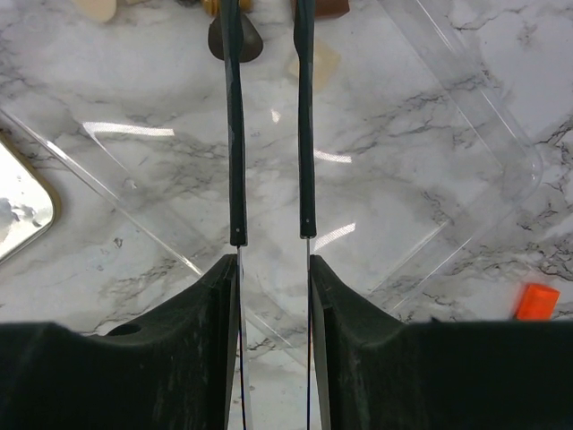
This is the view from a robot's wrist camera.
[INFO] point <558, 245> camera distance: 11.8 in.
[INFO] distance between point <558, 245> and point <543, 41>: 6.5 in.
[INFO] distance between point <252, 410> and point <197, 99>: 10.4 in.
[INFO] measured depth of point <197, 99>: 9.6 in.
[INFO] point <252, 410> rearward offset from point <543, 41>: 2.2 in.
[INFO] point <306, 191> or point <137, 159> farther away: Point <137, 159>.
